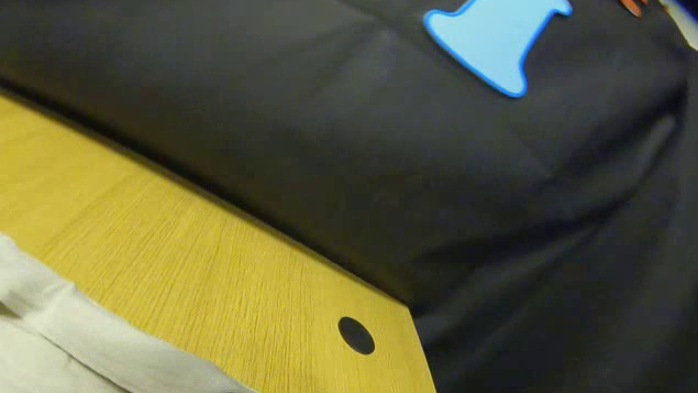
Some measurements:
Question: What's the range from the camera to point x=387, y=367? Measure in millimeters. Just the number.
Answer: 334

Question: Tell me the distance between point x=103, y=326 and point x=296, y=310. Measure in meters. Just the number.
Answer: 0.194

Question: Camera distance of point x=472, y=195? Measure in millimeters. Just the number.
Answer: 494

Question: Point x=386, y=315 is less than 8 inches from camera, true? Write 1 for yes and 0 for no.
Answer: 0

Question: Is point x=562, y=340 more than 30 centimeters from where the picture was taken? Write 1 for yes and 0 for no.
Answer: 1

